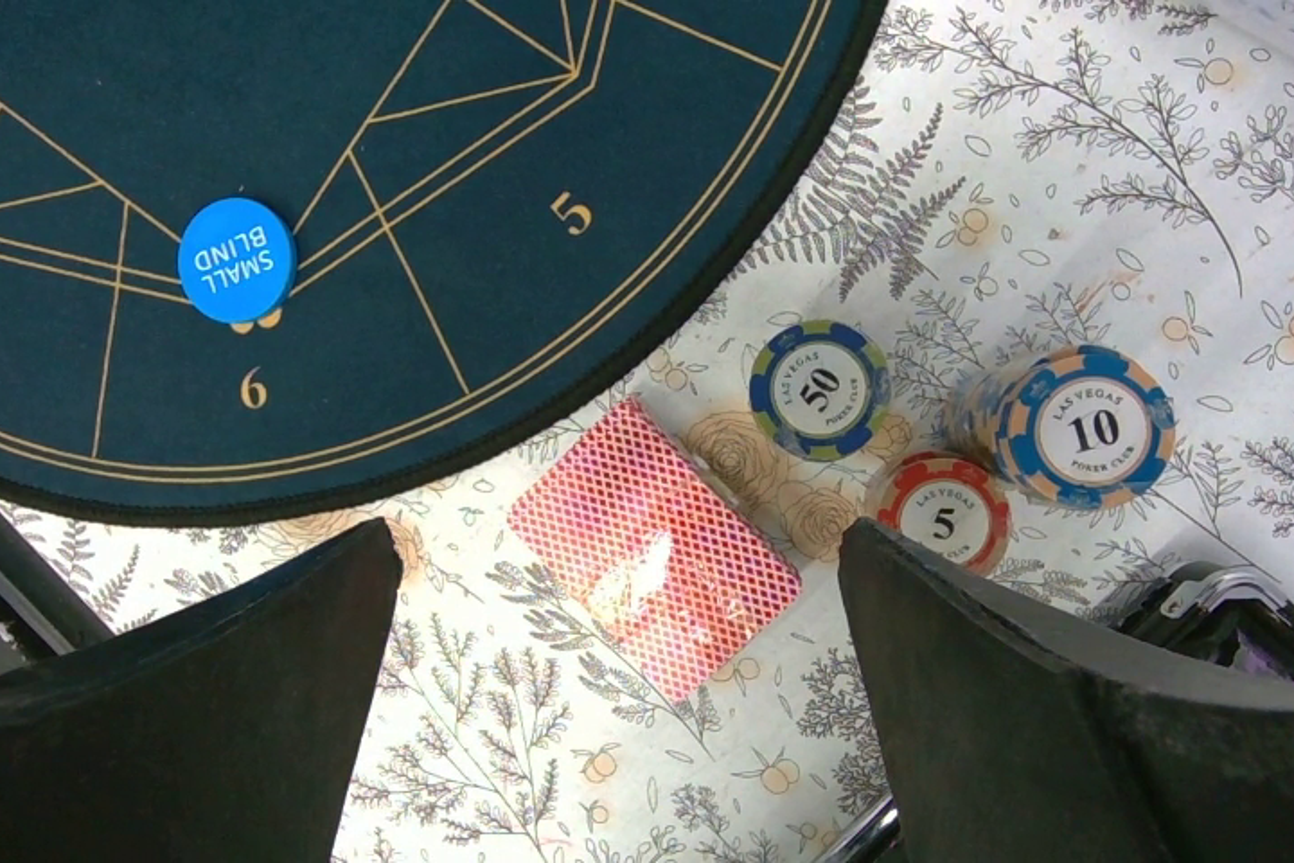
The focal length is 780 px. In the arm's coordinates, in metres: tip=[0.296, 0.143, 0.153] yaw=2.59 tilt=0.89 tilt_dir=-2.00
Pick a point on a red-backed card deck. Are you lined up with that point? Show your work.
Red-backed card deck: at (678, 576)
Where the gripper would land, going straight down: (674, 492)
Gap right in the image ≈ 0.001 m
Gap up in the image ≈ -0.030 m
Image right, in the arm's axes = (cos(yaw), sin(yaw)) = (cos(2.59), sin(2.59)) = (-0.852, 0.524)
Image up, in the arm's axes = (-sin(yaw), cos(yaw)) = (-0.524, -0.852)
Move = gap right · image right + gap up · image up = 0.001 · (-0.852, 0.524) + (-0.030) · (-0.524, -0.852) = (0.015, 0.026) m
Target = tip + move = (0.296, 0.143) + (0.015, 0.026) = (0.311, 0.169) m
Length of the move = √(0.015² + 0.026²) = 0.030 m
Lined up (within 0.02 m)? 0.030 ≥ 0.02, so no
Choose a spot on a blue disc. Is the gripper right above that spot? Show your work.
Blue disc: at (239, 243)
Where the gripper would land, going straight down: (674, 492)
Gap right in the image ≈ -0.174 m
Gap up in the image ≈ 0.100 m
Image right, in the arm's axes = (cos(yaw), sin(yaw)) = (cos(2.59), sin(2.59)) = (-0.852, 0.524)
Image up, in the arm's axes = (-sin(yaw), cos(yaw)) = (-0.524, -0.852)
Move = gap right · image right + gap up · image up = -0.174 · (-0.852, 0.524) + 0.100 · (-0.524, -0.852) = (0.096, -0.176) m
Target = tip + move = (0.296, 0.143) + (0.096, -0.176) = (0.392, -0.033) m
Length of the move = √(0.096² + (-0.176)²) = 0.200 m
Lined up (within 0.02 m)? 0.200 ≥ 0.02, so no
